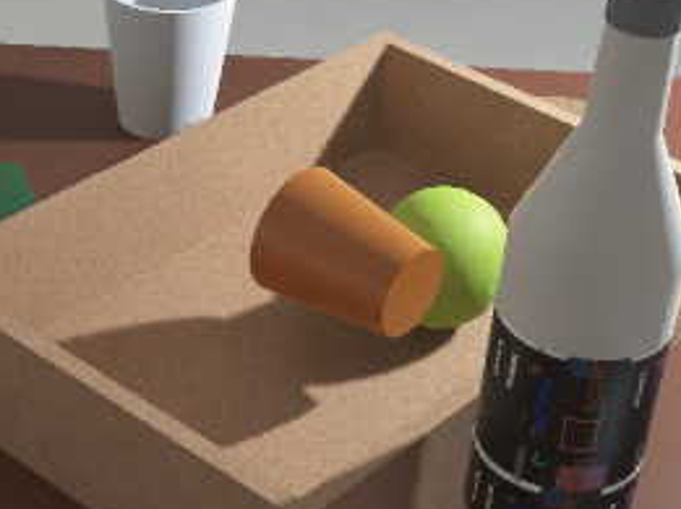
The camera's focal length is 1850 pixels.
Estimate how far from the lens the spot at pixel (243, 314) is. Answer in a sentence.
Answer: Measured from the camera, the spot at pixel (243, 314) is 102.2 centimeters away.
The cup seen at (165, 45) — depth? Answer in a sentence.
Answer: From the viewpoint of this photo, the cup seen at (165, 45) is 112.7 centimeters away.
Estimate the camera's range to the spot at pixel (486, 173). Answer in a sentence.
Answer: The spot at pixel (486, 173) sits 113.7 centimeters from the camera.
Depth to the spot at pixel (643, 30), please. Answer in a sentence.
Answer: From the lens, the spot at pixel (643, 30) is about 70.7 centimeters away.
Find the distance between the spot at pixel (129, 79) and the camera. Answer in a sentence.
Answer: The spot at pixel (129, 79) lies at roughly 115.3 centimeters from the camera.
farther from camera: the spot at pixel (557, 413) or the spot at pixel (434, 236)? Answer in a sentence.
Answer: As for the spot at pixel (557, 413) and the spot at pixel (434, 236), the farther away is the spot at pixel (434, 236).
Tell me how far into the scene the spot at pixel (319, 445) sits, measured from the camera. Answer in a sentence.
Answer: The spot at pixel (319, 445) lies at roughly 93.3 centimeters from the camera.
